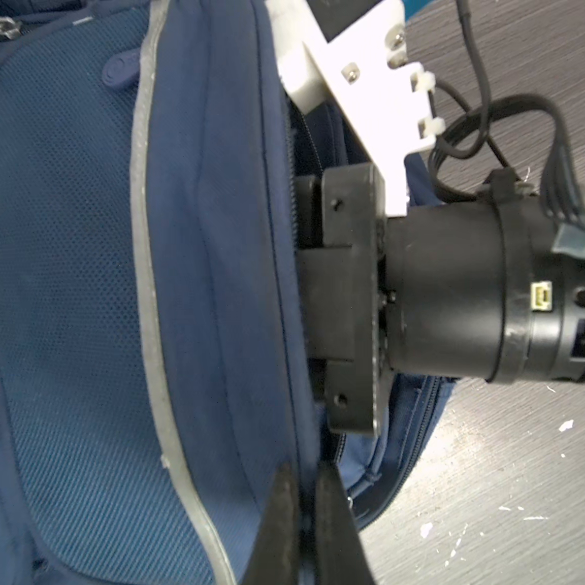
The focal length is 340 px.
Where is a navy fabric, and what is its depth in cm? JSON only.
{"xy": [55, 142], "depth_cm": 14.2}
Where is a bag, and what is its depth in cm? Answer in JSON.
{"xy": [59, 402], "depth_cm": 13.7}
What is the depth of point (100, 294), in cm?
13.1
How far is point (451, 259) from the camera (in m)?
0.097
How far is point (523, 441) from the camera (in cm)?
27.2
